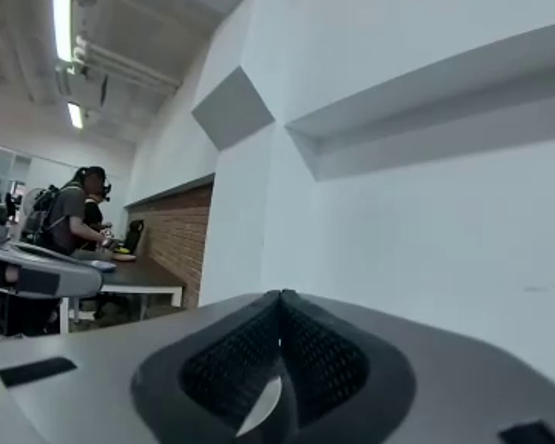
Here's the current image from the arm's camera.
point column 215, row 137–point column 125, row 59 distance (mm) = 2137
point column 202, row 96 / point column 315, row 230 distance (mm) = 640
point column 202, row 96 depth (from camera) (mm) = 773
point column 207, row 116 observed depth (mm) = 814
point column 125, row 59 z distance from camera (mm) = 1843
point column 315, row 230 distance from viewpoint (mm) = 735
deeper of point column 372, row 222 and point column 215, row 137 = point column 215, row 137
